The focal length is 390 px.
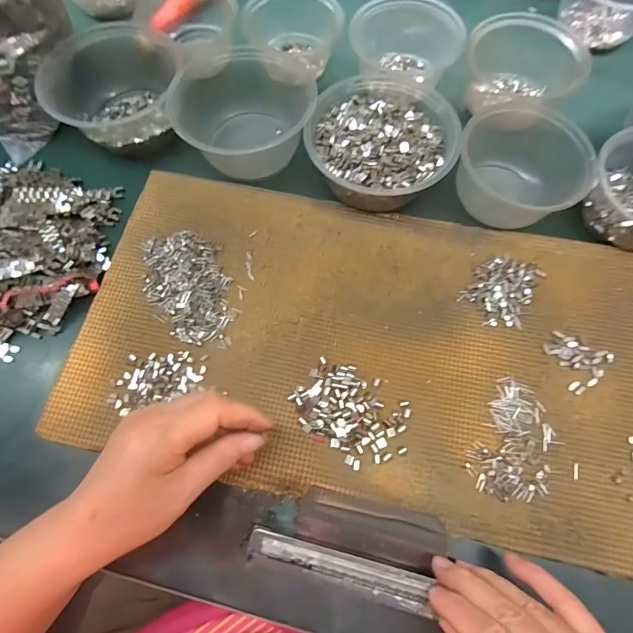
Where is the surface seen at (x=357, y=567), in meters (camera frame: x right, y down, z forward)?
(0.027, 0.165, 0.255)

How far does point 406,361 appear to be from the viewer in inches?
12.81

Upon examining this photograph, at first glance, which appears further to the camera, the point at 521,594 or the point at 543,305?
the point at 543,305

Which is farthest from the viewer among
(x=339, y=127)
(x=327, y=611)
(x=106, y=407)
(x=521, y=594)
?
(x=339, y=127)

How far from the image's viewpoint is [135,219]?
37.2 cm

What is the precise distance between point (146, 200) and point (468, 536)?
39.9 centimetres

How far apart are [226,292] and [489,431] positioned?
0.246 m

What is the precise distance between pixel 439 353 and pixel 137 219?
305 millimetres

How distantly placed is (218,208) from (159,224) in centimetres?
5.7

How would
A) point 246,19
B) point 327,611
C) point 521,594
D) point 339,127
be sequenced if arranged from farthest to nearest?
point 246,19
point 339,127
point 327,611
point 521,594

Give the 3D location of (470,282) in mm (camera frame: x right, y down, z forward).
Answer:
(137, -30, 345)

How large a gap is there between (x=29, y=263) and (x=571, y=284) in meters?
0.472

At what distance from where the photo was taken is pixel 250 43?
1.344 ft

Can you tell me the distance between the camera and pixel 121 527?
0.724 feet

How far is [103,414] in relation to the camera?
0.313 metres

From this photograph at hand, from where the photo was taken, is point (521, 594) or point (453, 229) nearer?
point (521, 594)

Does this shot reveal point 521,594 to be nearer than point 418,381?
Yes

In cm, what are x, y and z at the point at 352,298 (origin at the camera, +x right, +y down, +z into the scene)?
(3.2, -1.6, 34.3)

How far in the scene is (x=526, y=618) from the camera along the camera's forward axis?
212 millimetres

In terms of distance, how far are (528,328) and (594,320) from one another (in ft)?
0.189

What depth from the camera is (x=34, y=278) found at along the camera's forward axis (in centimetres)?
33.7

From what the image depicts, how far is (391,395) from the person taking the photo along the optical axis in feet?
1.029

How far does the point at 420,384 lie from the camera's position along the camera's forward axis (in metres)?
0.317
